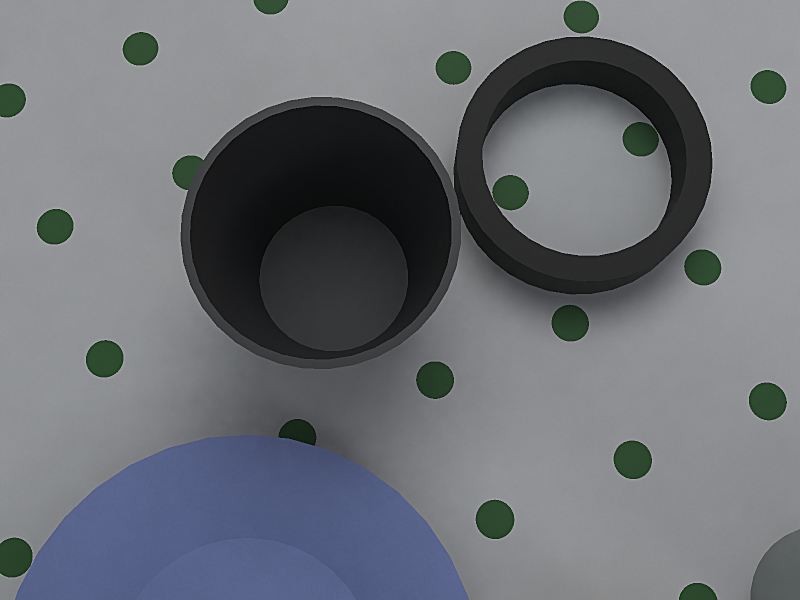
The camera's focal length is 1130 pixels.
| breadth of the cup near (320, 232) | 0.089 meters. |
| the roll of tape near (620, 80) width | 0.098 meters. |
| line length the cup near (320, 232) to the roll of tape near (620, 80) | 0.130 meters. |
